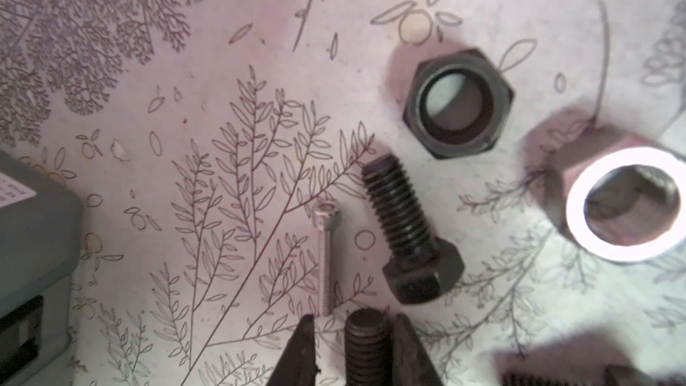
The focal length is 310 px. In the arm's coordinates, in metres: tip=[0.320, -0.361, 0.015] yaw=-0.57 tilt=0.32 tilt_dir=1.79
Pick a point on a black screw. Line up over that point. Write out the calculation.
Black screw: at (367, 328)
Where the gripper would land: (359, 325)
Gap right in the image ≈ 0.005 m
Gap up in the image ≈ 0.008 m
Image right, in the arm's axes = (cos(yaw), sin(yaw)) = (cos(-0.57), sin(-0.57)) = (0.842, -0.540)
Image up, in the arm's axes = (-sin(yaw), cos(yaw)) = (0.540, 0.842)
Move = gap right × image right + gap up × image up = 0.005 × (0.842, -0.540) + 0.008 × (0.540, 0.842) = (0.009, 0.004) m
New position = tip + move = (0.320, -0.361) + (0.009, 0.004) = (0.329, -0.357) m
Length of the move = √(0.009² + 0.004²) = 0.010 m
Already lined up (within 0.02 m)? 0.010 < 0.02, so yes
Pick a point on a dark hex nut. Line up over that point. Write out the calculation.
Dark hex nut: at (469, 141)
Where the gripper would land: (359, 325)
Gap right in the image ≈ 0.026 m
Gap up in the image ≈ 0.057 m
Image right, in the arm's axes = (cos(yaw), sin(yaw)) = (cos(-0.57), sin(-0.57)) = (0.842, -0.540)
Image up, in the arm's axes = (-sin(yaw), cos(yaw)) = (0.540, 0.842)
Move = gap right × image right + gap up × image up = 0.026 × (0.842, -0.540) + 0.057 × (0.540, 0.842) = (0.053, 0.034) m
New position = tip + move = (0.320, -0.361) + (0.053, 0.034) = (0.373, -0.327) m
Length of the move = √(0.053² + 0.034²) = 0.063 m
Already lined up (within 0.02 m)? 0.063 ≥ 0.02, so no
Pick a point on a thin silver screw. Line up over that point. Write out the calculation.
Thin silver screw: at (326, 211)
Where the gripper would land: (359, 325)
Gap right in the image ≈ -0.008 m
Gap up in the image ≈ 0.036 m
Image right, in the arm's axes = (cos(yaw), sin(yaw)) = (cos(-0.57), sin(-0.57)) = (0.842, -0.540)
Image up, in the arm's axes = (-sin(yaw), cos(yaw)) = (0.540, 0.842)
Move = gap right × image right + gap up × image up = -0.008 × (0.842, -0.540) + 0.036 × (0.540, 0.842) = (0.013, 0.035) m
New position = tip + move = (0.320, -0.361) + (0.013, 0.035) = (0.333, -0.326) m
Length of the move = √(0.013² + 0.035²) = 0.037 m
Already lined up (within 0.02 m)? 0.037 ≥ 0.02, so no
